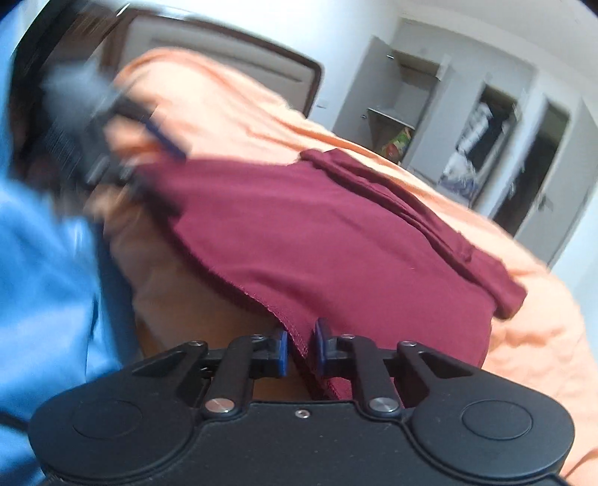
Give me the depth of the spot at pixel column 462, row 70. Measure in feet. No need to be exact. 7 ft.
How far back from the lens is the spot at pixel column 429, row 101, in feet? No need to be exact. 7 ft.
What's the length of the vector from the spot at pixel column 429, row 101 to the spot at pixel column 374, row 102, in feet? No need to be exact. 4 ft.
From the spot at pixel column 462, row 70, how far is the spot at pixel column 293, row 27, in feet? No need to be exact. 6 ft.
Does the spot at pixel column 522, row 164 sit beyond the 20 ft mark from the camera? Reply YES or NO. NO.
